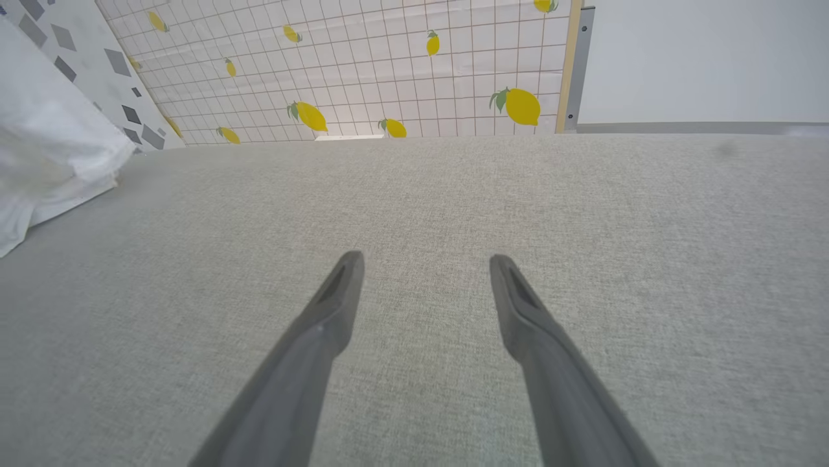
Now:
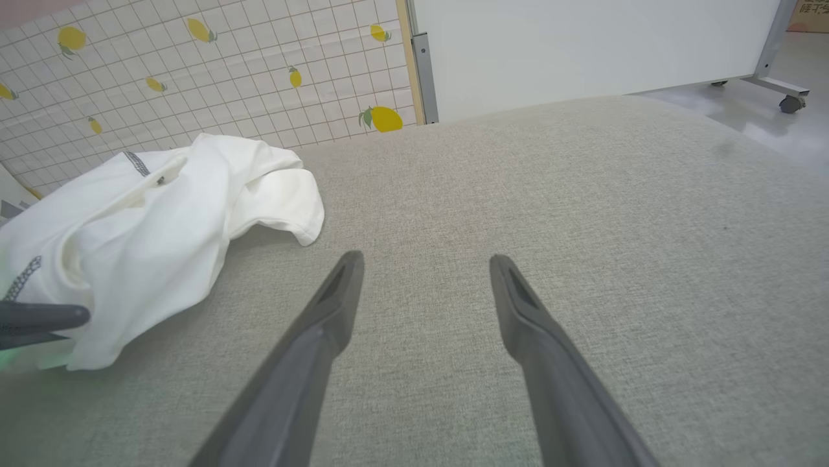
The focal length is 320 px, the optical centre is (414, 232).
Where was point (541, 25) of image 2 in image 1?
[748, 17]
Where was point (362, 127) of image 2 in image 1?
[491, 110]
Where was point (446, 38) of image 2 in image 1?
[618, 16]
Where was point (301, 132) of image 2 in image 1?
[424, 105]
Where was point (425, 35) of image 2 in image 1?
[592, 10]
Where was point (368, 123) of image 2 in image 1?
[499, 106]
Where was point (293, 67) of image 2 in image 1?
[433, 32]
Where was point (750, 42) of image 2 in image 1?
out of view
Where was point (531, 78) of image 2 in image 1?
[714, 81]
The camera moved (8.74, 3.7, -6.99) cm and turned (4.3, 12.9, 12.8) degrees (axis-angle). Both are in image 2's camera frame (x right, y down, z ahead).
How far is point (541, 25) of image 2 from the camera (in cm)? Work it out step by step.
Match in image 1: (748, 17)
Lens distortion: too large to triangulate
Depth by eye ~ 86.4 cm
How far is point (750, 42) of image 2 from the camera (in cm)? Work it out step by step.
Match in image 1: out of view, so can't triangulate
Depth by eye ~ 90.5 cm
